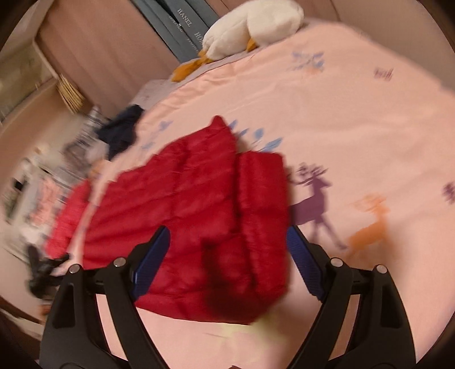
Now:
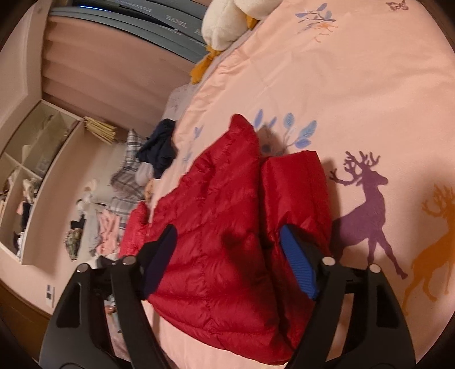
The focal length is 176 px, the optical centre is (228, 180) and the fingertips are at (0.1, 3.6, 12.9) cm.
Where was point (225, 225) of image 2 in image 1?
[202, 194]
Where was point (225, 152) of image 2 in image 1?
[203, 142]
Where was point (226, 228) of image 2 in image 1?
[203, 197]
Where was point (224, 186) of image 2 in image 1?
[202, 165]
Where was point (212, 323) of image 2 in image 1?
[176, 286]
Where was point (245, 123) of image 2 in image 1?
[225, 123]
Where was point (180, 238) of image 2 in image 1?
[149, 203]
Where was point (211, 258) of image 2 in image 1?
[184, 219]
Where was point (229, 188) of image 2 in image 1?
[207, 166]
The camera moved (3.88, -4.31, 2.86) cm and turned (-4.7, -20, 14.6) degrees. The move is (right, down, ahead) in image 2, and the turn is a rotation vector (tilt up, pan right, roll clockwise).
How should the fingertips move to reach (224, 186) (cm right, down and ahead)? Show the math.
Match in image 1: (202, 165)
Lens distortion: small
Corrected for the turn = (202, 165) rotated by (4.7, 20, -14.6) degrees = (259, 149)
Parallax in y = 149 - 186 = -37 px
Pixels from centre = 149 - 180 = -31 px
Depth = (focal length × move down - pixels from centre × move ahead) / parallax = (176 × (-4.31) - (-31) × 2.86) / (-37) = (-758.56 - (-88.66)) / (-37) = -669.9 / (-37) = 18.1 cm
Right of the camera = (x - centre x) × depth / focal length = (224 - 228) × 18.1 / 176 = -0.4 cm
Down from the camera = (y - centre y) × depth / focal length = (186 - 180) × 18.1 / 176 = 0.6 cm
Offset = (right, down, depth) - fingertips = (-0.4, 0.6, 18.1) - (0.1, 3.6, 12.9) = (-0.5, -3.0, 5.2) cm
Between the fingers? no
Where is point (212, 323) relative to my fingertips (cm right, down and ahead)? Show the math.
Match in image 1: (176, 286)
Lens distortion: too large to triangulate
Depth ≈ 11.0 cm
Right of the camera ≈ -1.3 cm
Down from the camera ≈ 11.9 cm
Offset = (right, down, depth) - fingertips = (-1.3, 11.9, 11.0) - (0.1, 3.6, 12.9) = (-1.4, 8.3, -1.9) cm
Between the fingers? no
